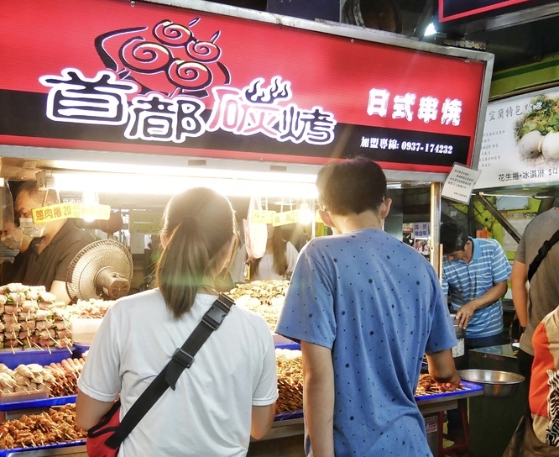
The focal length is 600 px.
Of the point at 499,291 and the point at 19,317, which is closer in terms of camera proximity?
the point at 19,317

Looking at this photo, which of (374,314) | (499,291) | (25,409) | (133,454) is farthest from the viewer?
(499,291)

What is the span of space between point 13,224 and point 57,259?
545 mm

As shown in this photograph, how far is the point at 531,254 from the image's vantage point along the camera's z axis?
5120 millimetres

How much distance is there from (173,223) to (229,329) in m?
0.46

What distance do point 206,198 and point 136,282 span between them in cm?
574

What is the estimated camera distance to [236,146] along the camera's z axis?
372 centimetres

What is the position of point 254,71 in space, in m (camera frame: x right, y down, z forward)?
(-0.16, -0.95, 3.71)

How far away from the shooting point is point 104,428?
7.32 ft

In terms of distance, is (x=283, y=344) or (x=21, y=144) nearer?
(x=21, y=144)

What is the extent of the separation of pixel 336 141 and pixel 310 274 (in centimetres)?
182

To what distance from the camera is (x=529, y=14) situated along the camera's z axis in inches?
182

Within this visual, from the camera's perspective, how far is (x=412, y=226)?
12.3 meters

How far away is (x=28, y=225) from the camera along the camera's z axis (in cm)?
584

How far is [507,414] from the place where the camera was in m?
5.83

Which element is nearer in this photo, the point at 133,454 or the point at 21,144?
the point at 133,454

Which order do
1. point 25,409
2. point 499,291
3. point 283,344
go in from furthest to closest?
1. point 499,291
2. point 283,344
3. point 25,409

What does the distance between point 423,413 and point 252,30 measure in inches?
110

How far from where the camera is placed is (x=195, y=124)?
3533 millimetres

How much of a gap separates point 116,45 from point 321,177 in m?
1.35

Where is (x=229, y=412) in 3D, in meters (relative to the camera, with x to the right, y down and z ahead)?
(-0.18, 0.68, 2.20)

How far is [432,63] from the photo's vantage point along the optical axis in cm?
452

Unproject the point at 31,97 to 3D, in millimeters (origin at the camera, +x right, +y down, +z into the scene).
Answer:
(-1262, -666, 2996)
